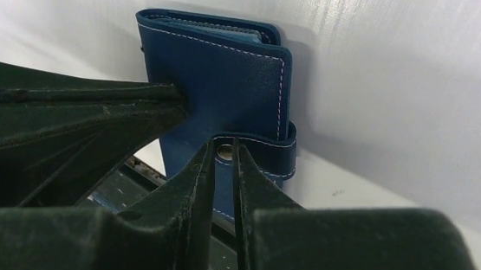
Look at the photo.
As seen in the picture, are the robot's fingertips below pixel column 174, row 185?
no
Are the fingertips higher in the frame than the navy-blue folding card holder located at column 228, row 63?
no
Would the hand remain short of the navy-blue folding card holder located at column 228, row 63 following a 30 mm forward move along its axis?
no
